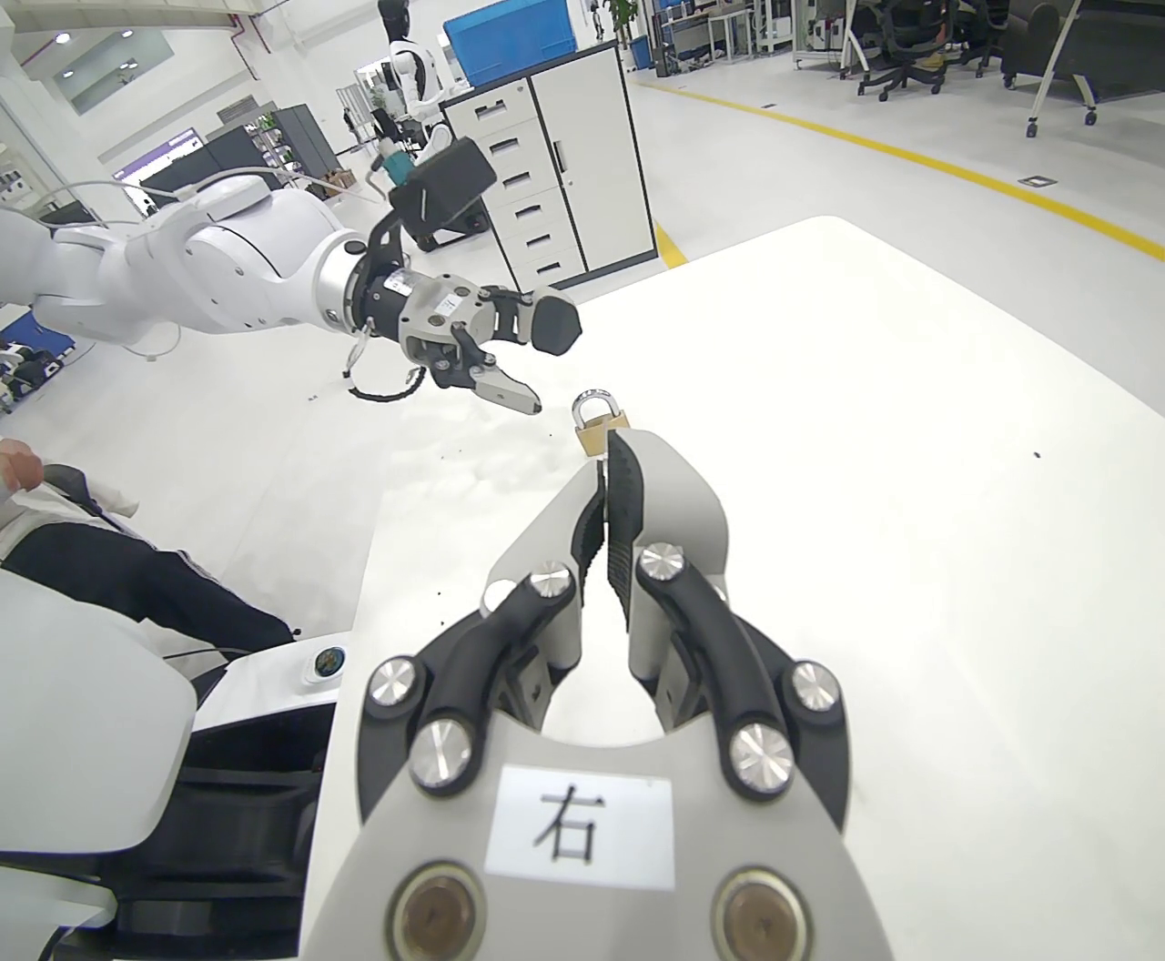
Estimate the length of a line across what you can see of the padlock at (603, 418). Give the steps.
Physical span ≈ 4.1 cm
Opposite edges: (576, 431), (620, 410)
Apparent span = sqrt((620 - 576)^2 + (431 - 410)^2) = 49 px
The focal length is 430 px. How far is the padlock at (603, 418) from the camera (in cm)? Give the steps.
Distance from the camera = focal length * physical span / apparent span = 430 * 4.1 / 49 = 36.0 cm
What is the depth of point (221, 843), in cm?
55.3
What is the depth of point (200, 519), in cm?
174.0
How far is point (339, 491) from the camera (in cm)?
160.8
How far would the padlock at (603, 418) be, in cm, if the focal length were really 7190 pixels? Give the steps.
Distance from the camera = focal length * physical span / apparent span = 7190 * 4.1 / 49 = 601.6 cm
